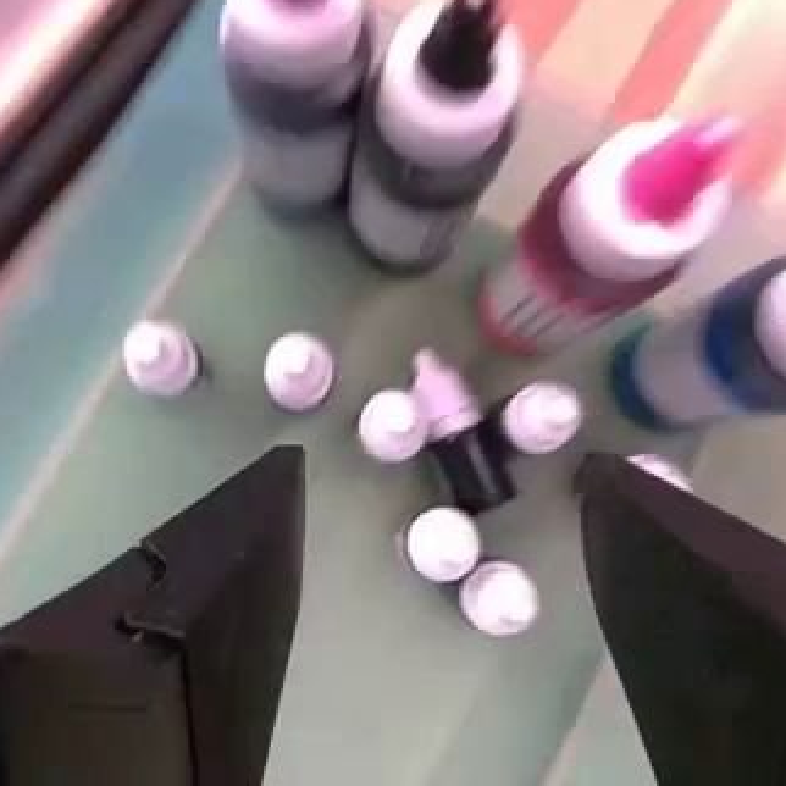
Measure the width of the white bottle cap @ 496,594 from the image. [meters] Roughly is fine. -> I'd say 0.02 meters.
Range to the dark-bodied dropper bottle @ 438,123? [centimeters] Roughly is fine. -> Estimated at 16 centimeters.
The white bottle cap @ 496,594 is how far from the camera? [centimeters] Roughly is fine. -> Looks like 19 centimeters.
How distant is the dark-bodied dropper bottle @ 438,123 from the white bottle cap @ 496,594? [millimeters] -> That's roughly 112 millimeters.
